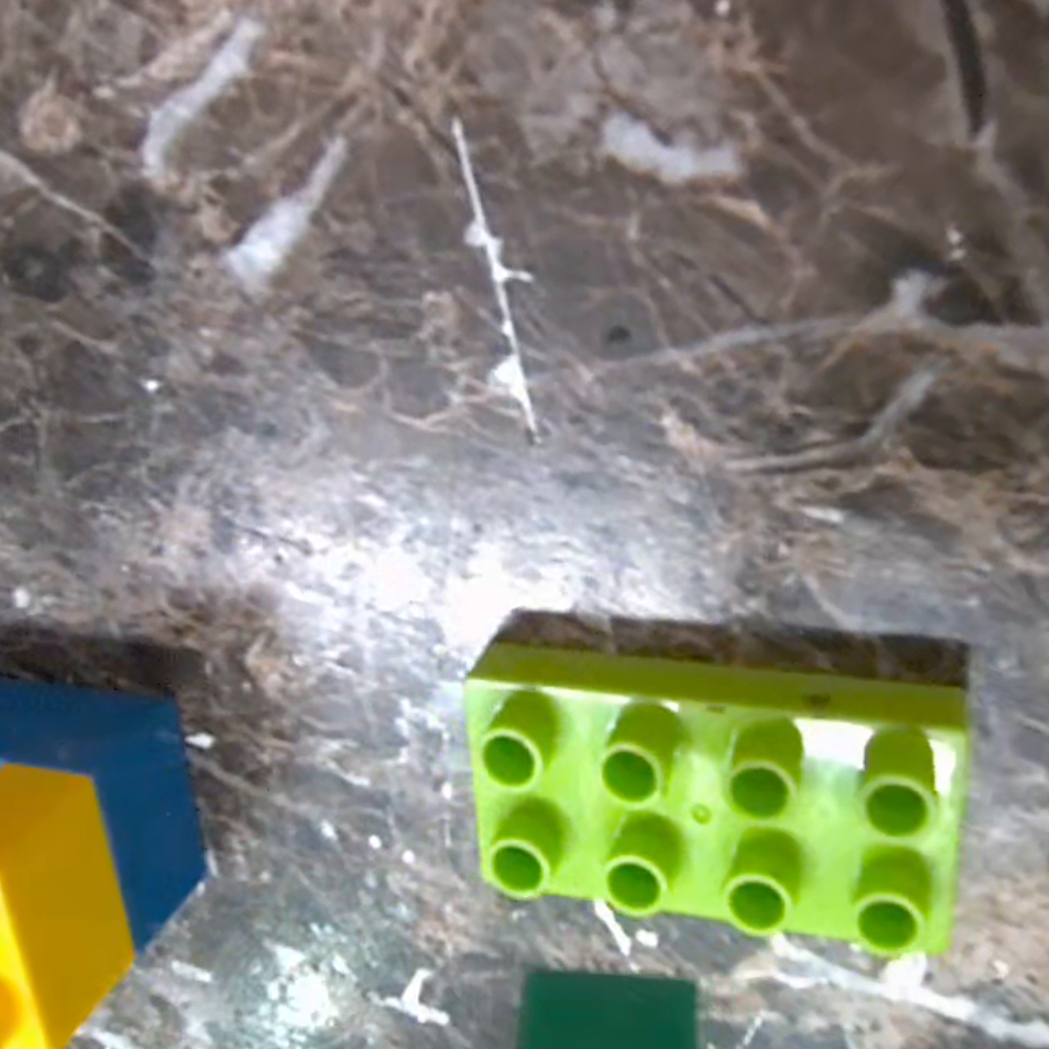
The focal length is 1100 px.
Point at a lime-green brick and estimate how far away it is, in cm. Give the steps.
Position in the image: (759, 798)
Edge pixels: (473, 777), (960, 824)
Size in pixels = sqrt((960 - 473)^2 + (824 - 777)^2) = 489 px
True size: about 6.1 cm
Depth = focal length * true size / size in pixels = 1100 * 6.1 / 489 = 13.7 cm
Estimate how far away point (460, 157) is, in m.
0.13
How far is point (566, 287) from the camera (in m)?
0.13
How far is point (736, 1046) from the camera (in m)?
0.17
